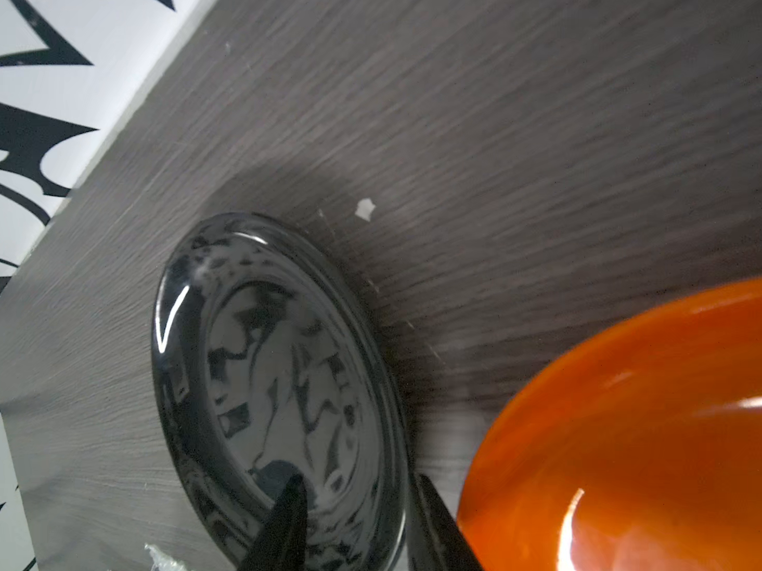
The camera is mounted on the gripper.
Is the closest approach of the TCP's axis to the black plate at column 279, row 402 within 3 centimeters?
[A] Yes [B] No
B

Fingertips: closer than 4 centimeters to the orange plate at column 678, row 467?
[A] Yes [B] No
B

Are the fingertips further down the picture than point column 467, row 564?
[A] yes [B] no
B

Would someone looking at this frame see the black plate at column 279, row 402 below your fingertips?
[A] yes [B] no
B

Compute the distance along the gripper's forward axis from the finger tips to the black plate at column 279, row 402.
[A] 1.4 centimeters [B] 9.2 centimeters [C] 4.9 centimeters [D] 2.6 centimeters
C

